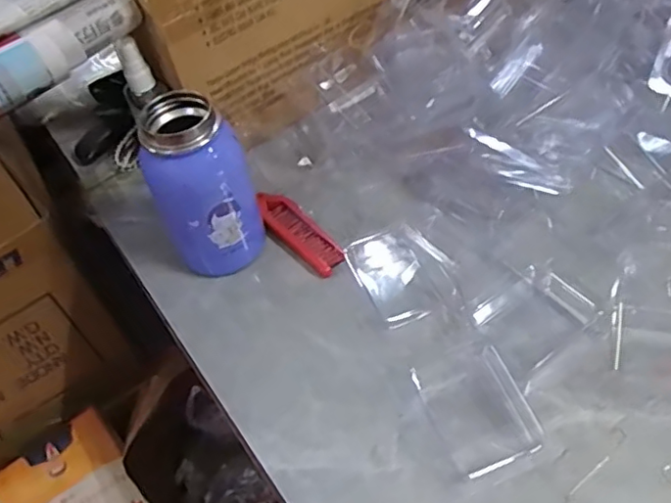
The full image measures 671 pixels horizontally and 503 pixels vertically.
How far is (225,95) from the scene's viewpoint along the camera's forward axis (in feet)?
1.829

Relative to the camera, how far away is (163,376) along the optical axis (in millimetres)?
730

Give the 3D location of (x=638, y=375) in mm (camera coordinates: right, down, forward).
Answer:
(206, 84, 411)

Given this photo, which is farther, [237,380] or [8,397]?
[8,397]

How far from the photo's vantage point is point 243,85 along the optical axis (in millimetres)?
565

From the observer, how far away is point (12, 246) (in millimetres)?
586

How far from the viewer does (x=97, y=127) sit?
2.122ft

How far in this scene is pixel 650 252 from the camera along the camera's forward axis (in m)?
0.476

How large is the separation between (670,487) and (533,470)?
0.079 metres

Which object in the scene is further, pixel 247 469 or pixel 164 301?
pixel 247 469

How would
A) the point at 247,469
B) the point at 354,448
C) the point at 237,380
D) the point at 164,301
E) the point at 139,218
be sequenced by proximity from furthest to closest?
the point at 247,469 → the point at 139,218 → the point at 164,301 → the point at 237,380 → the point at 354,448

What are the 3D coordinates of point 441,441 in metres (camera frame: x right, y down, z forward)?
(0.069, 0.124, 0.394)

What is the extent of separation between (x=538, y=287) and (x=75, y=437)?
0.571 m

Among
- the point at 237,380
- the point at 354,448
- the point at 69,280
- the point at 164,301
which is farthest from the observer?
the point at 69,280

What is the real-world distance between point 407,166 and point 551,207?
12.7 cm

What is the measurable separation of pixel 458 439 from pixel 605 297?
172 mm

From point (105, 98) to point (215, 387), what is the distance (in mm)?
384

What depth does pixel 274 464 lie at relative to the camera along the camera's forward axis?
0.395 meters

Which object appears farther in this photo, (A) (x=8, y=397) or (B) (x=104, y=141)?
(A) (x=8, y=397)

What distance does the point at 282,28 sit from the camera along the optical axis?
55.9 centimetres

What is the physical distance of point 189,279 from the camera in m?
0.505

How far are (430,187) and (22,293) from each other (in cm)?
43.3

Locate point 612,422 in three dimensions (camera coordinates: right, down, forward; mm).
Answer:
(180, 111, 391)
